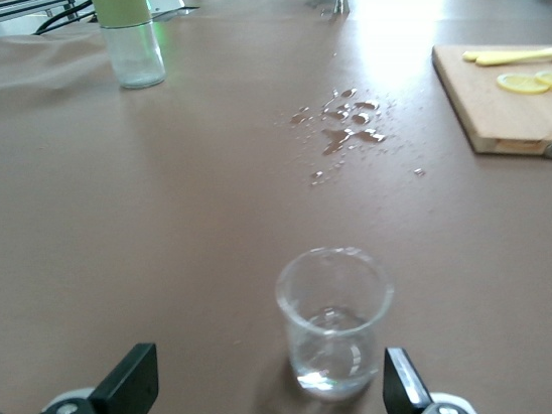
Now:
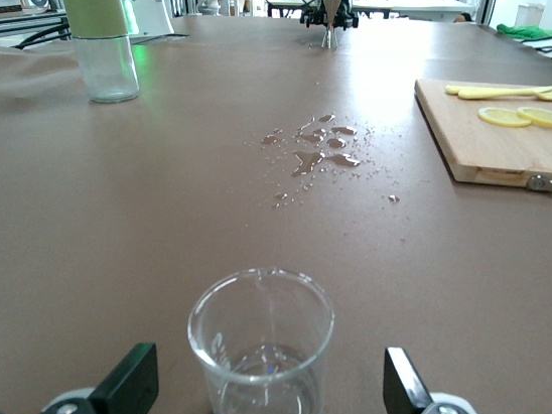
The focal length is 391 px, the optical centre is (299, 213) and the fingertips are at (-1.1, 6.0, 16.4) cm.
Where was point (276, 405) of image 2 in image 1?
[337, 355]
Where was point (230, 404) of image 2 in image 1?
[305, 352]
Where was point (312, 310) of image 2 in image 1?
[369, 281]
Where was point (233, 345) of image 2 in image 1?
[306, 306]
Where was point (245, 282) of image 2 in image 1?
[313, 259]
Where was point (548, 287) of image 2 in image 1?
out of view
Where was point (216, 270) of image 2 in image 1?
[266, 249]
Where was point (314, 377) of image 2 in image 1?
[373, 331]
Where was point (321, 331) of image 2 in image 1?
[376, 298]
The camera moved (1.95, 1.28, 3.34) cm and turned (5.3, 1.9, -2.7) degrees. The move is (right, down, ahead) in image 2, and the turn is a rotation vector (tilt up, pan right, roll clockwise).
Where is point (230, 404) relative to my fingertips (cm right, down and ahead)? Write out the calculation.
Match in image 1: (305, 352)
Lens distortion: small
With the camera's turn undone = (305, 352) rotated by (-5.3, -1.9, 2.7) degrees = (284, 394)
Disparity in x = 284 - 230 = 54 px
Pixels from centre = 284 - 299 = -15 px
Depth = (focal length * move right - pixels from centre * move ahead) / disparity = (391 * 1.95 - (-15) * 3.34) / 54 = (762.45 - (-50.1)) / 54 = 812.55 / 54 = 15.0 cm
Right of the camera = (x - centre x) * depth / focal length = (230 - 299) * 15.0 / 391 = -2.6 cm
Down from the camera = (y - centre y) * depth / focal length = (404 - 213) * 15.0 / 391 = 7.3 cm
Offset = (right, down, depth) - fingertips = (-2.6, 7.3, 15.0) - (-1.1, 6.0, 16.4) = (-1.5, 1.3, -1.4) cm
Would the fingertips close on that exact spot? maybe
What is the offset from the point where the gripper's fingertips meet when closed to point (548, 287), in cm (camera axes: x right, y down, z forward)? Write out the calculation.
Match in image 1: out of view, so can't triangulate
Depth: about 23.2 cm
Right of the camera: about 14.9 cm
Down from the camera: about 4.5 cm
Offset = (right, down, depth) - fingertips = (14.9, 4.5, 23.2) - (-1.1, 6.0, 16.4) = (16.0, -1.5, 6.8) cm
Would the fingertips close on that exact spot? no
